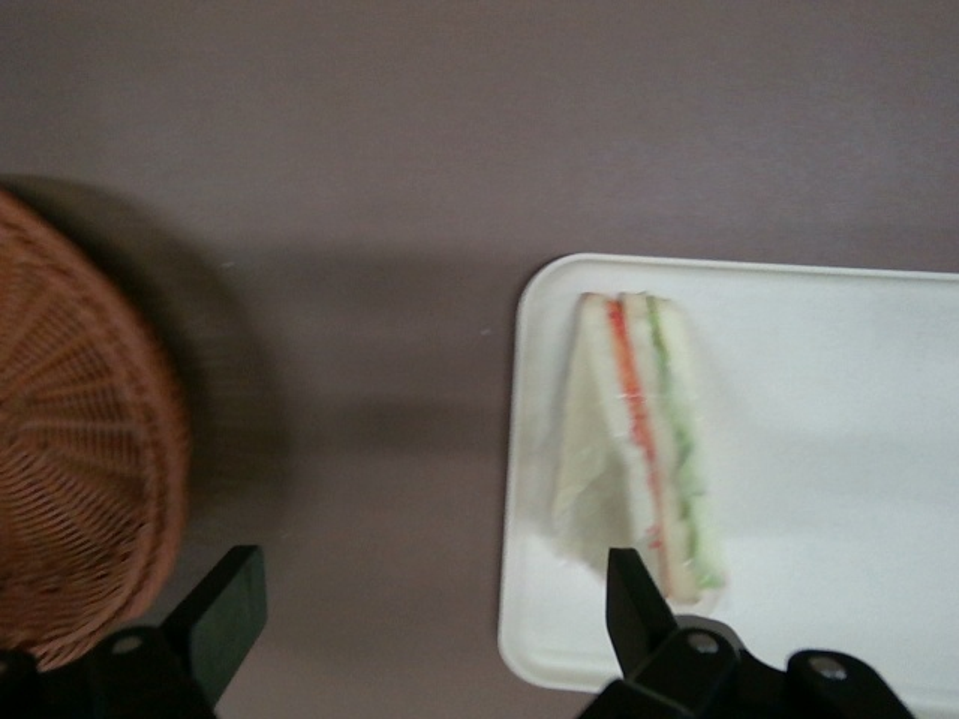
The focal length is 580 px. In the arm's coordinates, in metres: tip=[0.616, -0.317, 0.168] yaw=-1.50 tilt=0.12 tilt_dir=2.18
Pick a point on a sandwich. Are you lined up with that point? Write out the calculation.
Sandwich: at (643, 441)
Where the gripper would land: (490, 392)
Error right in the image ≈ 0.074 m
Error up in the image ≈ -0.003 m
Image right, in the arm's axes = (cos(yaw), sin(yaw)) = (cos(-1.50), sin(-1.50)) = (0.071, -0.997)
Image up, in the arm's axes = (-sin(yaw), cos(yaw)) = (0.997, 0.071)
Move = error right · image right + error up · image up = 0.074 · (0.071, -0.997) + (-0.003) · (0.997, 0.071) = (0.002, -0.074) m
New position = tip + move = (0.616, -0.317) + (0.002, -0.074) = (0.618, -0.391) m
Distance to move = √(0.002² + (-0.074)²) = 0.074 m
Lined up (within 0.02 m)? 0.074 ≥ 0.02, so no
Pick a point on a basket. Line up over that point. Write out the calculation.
Basket: at (75, 466)
Where the gripper would land: (490, 392)
Error right in the image ≈ -0.250 m
Error up in the image ≈ -0.046 m
Image right, in the arm's axes = (cos(yaw), sin(yaw)) = (cos(-1.50), sin(-1.50)) = (0.071, -0.997)
Image up, in the arm's axes = (-sin(yaw), cos(yaw)) = (0.997, 0.071)
Move = error right · image right + error up · image up = -0.250 · (0.071, -0.997) + (-0.046) · (0.997, 0.071) = (-0.064, 0.246) m
New position = tip + move = (0.616, -0.317) + (-0.064, 0.246) = (0.552, -0.071) m
Distance to move = √((-0.064)² + 0.246²) = 0.254 m
Lined up already (within 0.02 m)? 0.254 ≥ 0.02, so no
